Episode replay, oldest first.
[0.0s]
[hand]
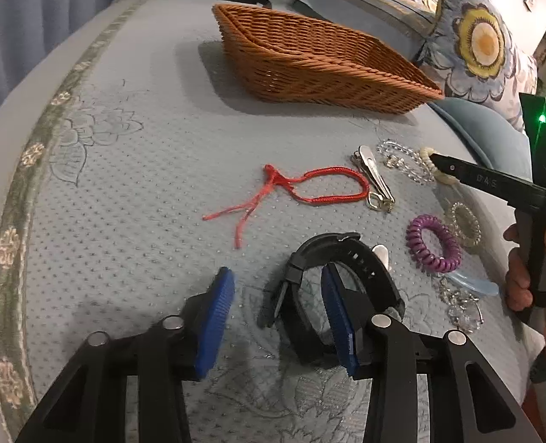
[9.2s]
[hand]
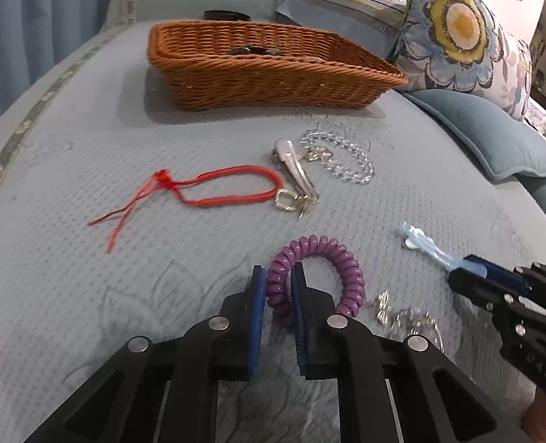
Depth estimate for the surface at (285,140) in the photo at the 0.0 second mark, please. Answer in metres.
0.207 m
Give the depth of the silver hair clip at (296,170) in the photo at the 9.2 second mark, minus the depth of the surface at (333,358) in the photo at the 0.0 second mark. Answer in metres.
0.068 m
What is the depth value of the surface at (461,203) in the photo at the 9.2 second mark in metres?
0.219 m
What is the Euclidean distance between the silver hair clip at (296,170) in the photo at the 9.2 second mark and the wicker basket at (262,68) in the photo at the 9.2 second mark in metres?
0.090 m
